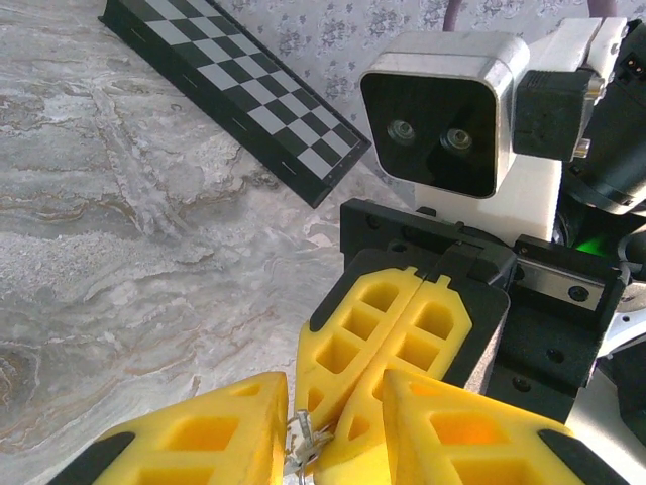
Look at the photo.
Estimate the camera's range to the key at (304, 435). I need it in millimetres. 94 millimetres
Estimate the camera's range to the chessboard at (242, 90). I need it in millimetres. 499 millimetres
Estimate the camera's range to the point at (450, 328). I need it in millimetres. 114 millimetres
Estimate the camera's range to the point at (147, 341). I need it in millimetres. 295 millimetres
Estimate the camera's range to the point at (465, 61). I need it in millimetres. 99 millimetres
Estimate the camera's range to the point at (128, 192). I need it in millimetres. 362 millimetres
